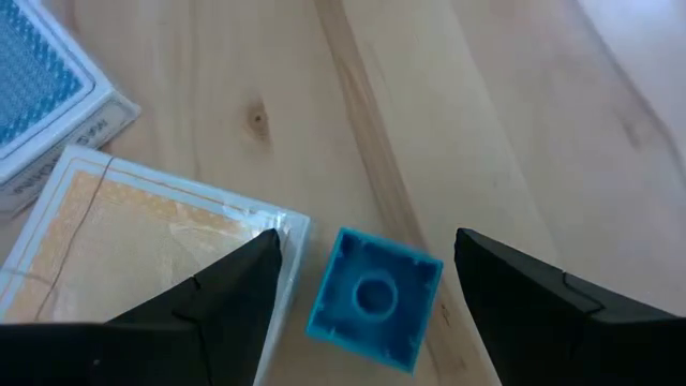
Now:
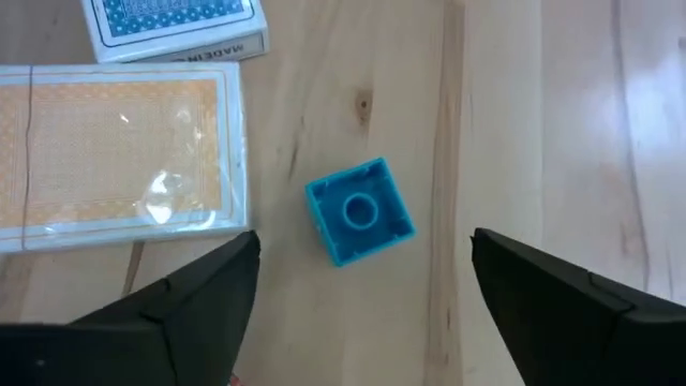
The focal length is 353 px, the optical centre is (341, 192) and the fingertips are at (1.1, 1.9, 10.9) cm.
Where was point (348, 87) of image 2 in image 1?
[236, 110]
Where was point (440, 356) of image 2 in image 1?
[453, 363]
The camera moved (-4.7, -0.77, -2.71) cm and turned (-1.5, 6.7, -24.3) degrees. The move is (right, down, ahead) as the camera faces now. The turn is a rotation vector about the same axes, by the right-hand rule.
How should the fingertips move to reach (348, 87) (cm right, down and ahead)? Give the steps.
In image 1: (236, 110)
Lens distortion: small
Corrected for the turn = (236, 110) rotated by (1.5, -6.7, 24.3) degrees = (237, 51)
Parallax in x = 237 - 348 = -111 px
Pixels from centre = 237 - 341 = -104 px
Depth = (focal length × move right - pixels from centre × move ahead) / parallax = (353 × (-4.7) - (-104) × (-2.71)) / (-111) = (-1659.1 - 281.84) / (-111) = -1940.94 / (-111) = 17.5 cm
Right of the camera = (x - centre x) × depth / focal length = (348 - 341) × 17.5 / 353 = 0.3 cm
Down from the camera = (y - centre y) × depth / focal length = (87 - 192) × 17.5 / 353 = -5.2 cm
Offset = (right, down, depth) - fingertips = (0.3, -5.2, 17.5) - (1.1, 1.9, 10.9) = (-0.8, -7.1, 6.6) cm
Between the fingers? no
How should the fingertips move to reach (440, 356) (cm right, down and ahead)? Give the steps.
In image 1: (453, 363)
Lens distortion: small
Corrected for the turn = (453, 363) rotated by (1.5, -6.7, 24.3) degrees = (334, 371)
Parallax in x = 334 - 440 = -106 px
Pixels from centre = 334 - 341 = -7 px
Depth = (focal length × move right - pixels from centre × move ahead) / parallax = (353 × (-4.7) - (-7) × (-2.71)) / (-106) = (-1659.1 - 18.97) / (-106) = -1678.07 / (-106) = 15.8 cm
Right of the camera = (x - centre x) × depth / focal length = (440 - 341) × 15.8 / 353 = 4.4 cm
Down from the camera = (y - centre y) × depth / focal length = (356 - 192) × 15.8 / 353 = 7.3 cm
Offset = (right, down, depth) - fingertips = (4.4, 7.3, 15.8) - (1.1, 1.9, 10.9) = (3.3, 5.4, 4.9) cm
Between the fingers? no
